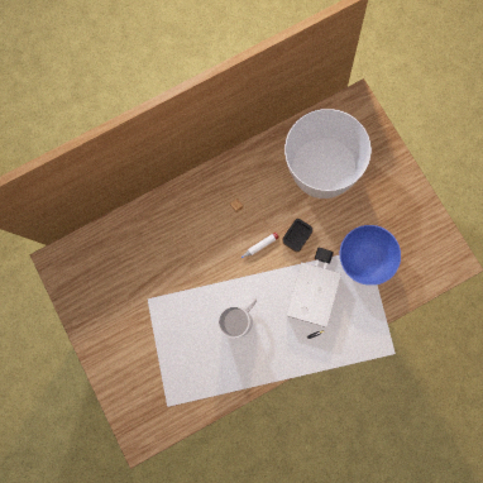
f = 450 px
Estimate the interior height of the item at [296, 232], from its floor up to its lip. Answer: 1.3 cm
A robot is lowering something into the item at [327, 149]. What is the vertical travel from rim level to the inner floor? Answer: 11.7 cm
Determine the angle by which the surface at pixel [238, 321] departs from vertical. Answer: 90 degrees
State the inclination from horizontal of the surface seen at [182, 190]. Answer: 0 degrees
